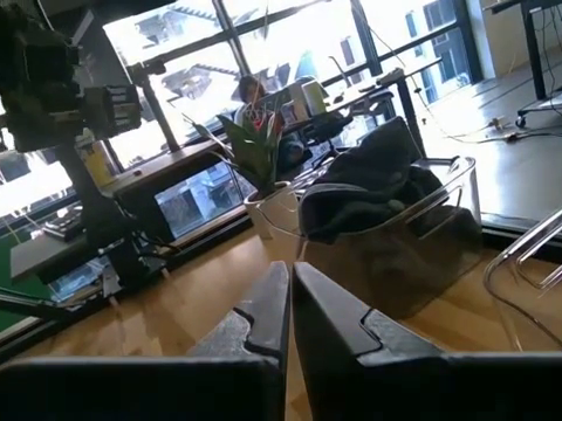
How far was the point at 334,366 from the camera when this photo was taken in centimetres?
6.9

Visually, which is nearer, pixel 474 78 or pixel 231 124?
pixel 231 124

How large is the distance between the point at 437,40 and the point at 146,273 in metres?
4.782

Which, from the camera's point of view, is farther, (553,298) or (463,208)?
(463,208)

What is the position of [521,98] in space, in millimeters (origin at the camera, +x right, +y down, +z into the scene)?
(2481, -1157, 4036)

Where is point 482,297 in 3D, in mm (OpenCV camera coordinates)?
(189, 82, 364)

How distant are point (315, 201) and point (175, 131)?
4.715ft

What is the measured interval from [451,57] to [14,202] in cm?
485.5

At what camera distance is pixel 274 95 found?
112.02 inches

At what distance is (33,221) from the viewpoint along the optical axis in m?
3.052

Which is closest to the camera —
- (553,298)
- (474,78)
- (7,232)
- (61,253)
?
(553,298)

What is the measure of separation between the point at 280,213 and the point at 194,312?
24.0 centimetres

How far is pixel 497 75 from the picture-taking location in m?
4.641

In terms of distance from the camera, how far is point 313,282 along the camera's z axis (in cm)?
8.9

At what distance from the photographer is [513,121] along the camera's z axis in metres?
3.569

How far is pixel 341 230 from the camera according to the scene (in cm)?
38.0

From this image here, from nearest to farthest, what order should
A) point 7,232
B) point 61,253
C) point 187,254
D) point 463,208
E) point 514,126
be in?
point 463,208 < point 187,254 < point 61,253 < point 7,232 < point 514,126

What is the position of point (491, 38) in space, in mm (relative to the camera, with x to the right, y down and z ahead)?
(2391, -1973, 4439)

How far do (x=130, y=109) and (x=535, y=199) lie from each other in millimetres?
2427

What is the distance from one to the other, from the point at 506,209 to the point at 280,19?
9.265 ft

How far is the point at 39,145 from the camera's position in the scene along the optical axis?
1.244 ft

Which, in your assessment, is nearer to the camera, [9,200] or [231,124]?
[231,124]

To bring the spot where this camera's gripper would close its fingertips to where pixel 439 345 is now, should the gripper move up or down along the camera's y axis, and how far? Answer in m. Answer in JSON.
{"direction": "down", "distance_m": 0.097}

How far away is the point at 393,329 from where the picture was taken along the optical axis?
68mm

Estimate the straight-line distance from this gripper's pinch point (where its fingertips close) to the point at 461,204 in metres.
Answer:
0.337

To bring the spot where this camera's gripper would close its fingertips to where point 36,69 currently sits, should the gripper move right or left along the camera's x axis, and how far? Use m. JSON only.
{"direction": "left", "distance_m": 0.269}

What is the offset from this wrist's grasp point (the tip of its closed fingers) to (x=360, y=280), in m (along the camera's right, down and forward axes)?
(0.074, 0.050, 0.271)
